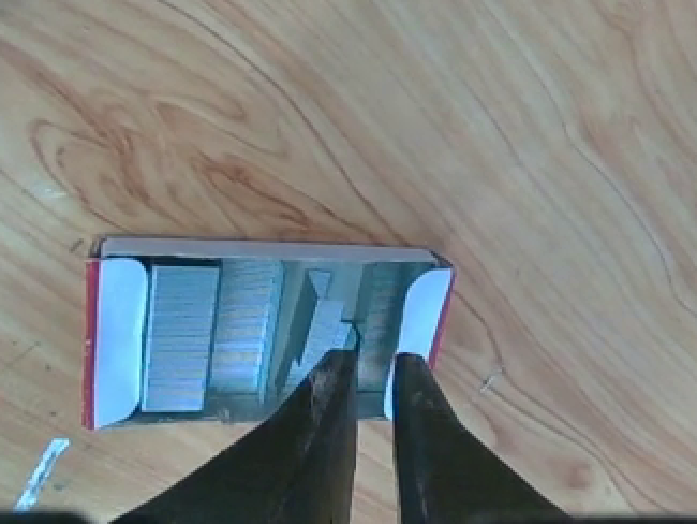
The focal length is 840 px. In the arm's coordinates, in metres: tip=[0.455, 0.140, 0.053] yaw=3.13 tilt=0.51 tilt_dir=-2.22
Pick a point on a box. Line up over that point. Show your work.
Box: at (204, 329)
Going straight down, the gripper lands at: (348, 322)
Gap right in the image ≈ -0.027 m
Gap up in the image ≈ 0.004 m
Image right, in the arm's axes = (cos(yaw), sin(yaw)) = (cos(3.13), sin(3.13)) = (-1.000, 0.012)
Image up, in the arm's axes = (-sin(yaw), cos(yaw)) = (-0.012, -1.000)
Move = gap right × image right + gap up × image up = -0.027 × (-1.000, 0.012) + 0.004 × (-0.012, -1.000) = (0.027, -0.004) m
Goal = tip + move = (0.455, 0.140) + (0.027, -0.004) = (0.482, 0.136) m
Distance to move = √(0.027² + (-0.004)²) = 0.027 m
Lined up already (within 0.02 m)? 0.027 ≥ 0.02, so no
